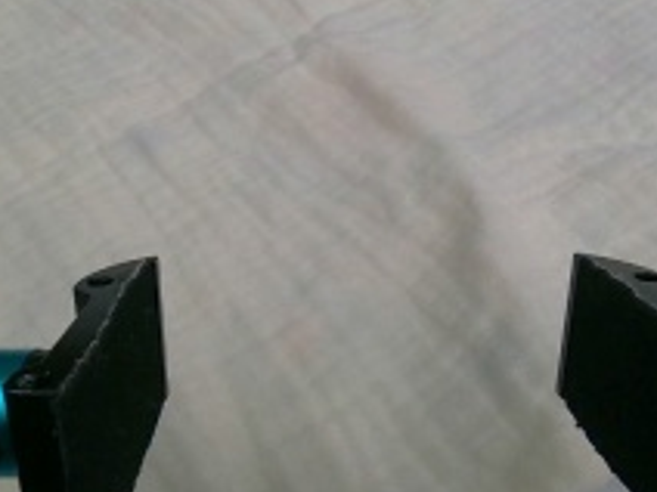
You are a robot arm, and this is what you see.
**Question:** How do point x=119, y=301 and point x=66, y=208 compare, which is closer to the camera?
**Answer:** point x=119, y=301

**Question:** Distance of point x=193, y=150 from the lens (centimetres)?
**Answer:** 19.5

**Question:** Taking the cloth at x=382, y=171 as the closer one, how much farther is point x=7, y=94 (centimetres)?
**Answer:** 3.5

**Question:** Which is the more distant of point x=94, y=341 and point x=494, y=267?
**Answer:** point x=494, y=267

**Question:** For this image, determine the depth of point x=333, y=196. Report lengths in centimetres.
**Answer:** 18.0

